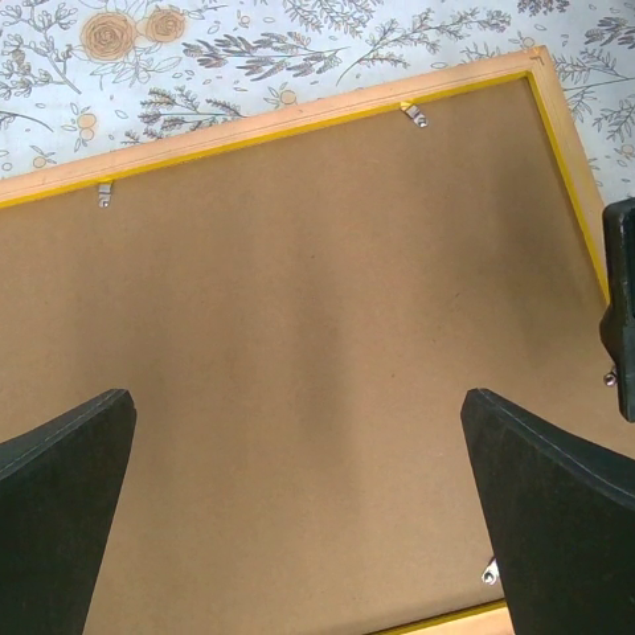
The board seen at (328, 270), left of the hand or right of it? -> Easy: right.
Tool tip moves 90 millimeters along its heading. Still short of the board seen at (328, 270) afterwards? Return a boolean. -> True
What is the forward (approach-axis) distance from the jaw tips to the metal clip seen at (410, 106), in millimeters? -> About 274 millimeters along the axis.
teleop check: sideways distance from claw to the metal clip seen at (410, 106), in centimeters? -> Best guess: 7.0 centimeters to the right.
